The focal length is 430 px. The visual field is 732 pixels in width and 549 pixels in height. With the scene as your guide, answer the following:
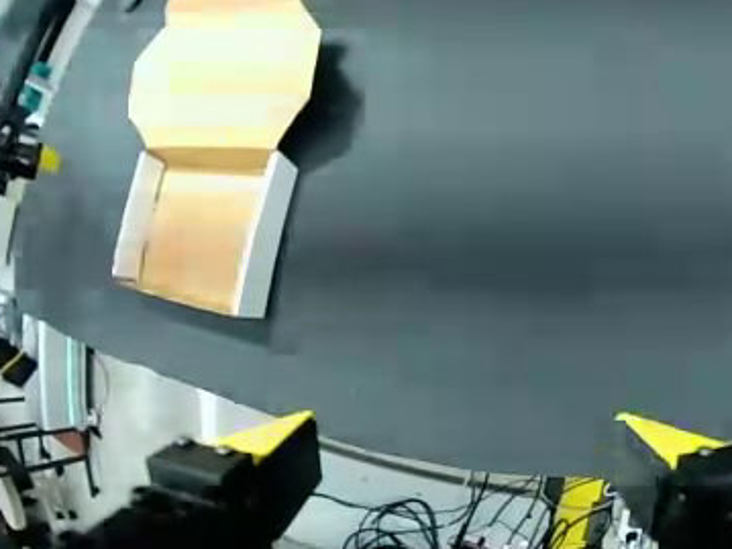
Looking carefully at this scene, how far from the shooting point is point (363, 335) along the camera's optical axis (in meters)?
0.356

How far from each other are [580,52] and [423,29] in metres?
0.155

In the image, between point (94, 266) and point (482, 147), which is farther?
point (94, 266)

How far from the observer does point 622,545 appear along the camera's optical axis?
83.0 centimetres

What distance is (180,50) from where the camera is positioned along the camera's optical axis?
1.246 ft

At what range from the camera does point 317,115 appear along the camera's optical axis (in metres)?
0.399

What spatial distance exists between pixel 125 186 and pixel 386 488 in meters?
0.900

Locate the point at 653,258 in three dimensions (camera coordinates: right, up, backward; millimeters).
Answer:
(222, 11, -278)

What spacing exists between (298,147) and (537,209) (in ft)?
0.756

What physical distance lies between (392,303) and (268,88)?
21.5 centimetres

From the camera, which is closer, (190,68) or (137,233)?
(190,68)

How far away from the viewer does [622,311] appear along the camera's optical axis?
28.4cm

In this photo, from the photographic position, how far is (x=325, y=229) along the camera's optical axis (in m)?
0.379

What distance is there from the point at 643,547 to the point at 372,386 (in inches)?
42.26

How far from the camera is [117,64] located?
0.566m

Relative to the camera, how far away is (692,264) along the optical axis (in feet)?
0.871

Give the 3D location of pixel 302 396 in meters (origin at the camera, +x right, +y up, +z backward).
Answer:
(-0.059, -0.108, -0.371)

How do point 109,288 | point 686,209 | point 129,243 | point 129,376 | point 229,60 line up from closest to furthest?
point 686,209 → point 229,60 → point 129,243 → point 109,288 → point 129,376

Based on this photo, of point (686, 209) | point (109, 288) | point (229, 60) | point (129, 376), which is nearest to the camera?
point (686, 209)

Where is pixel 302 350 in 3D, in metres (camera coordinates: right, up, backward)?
(-0.057, -0.066, -0.375)

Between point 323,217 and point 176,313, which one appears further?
point 176,313

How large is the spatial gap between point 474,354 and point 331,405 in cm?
13.2

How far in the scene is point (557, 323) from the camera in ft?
0.989
